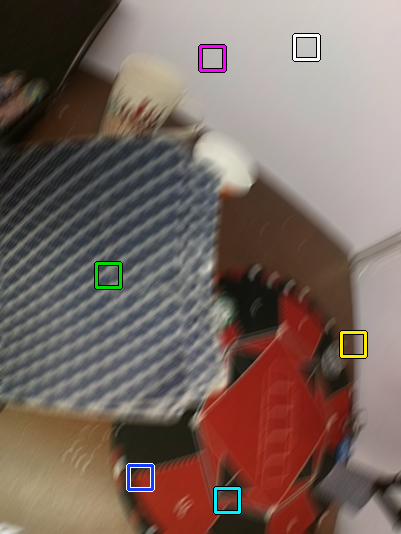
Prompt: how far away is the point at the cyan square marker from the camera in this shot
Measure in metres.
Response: 0.278 meters

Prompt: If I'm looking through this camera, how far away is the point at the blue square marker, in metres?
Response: 0.245 meters

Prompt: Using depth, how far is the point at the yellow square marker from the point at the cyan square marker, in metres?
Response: 0.440 meters

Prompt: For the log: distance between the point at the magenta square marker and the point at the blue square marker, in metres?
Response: 0.651 meters

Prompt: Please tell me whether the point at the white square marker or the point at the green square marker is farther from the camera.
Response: the point at the white square marker

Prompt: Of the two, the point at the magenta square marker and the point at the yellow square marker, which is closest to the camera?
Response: the point at the magenta square marker

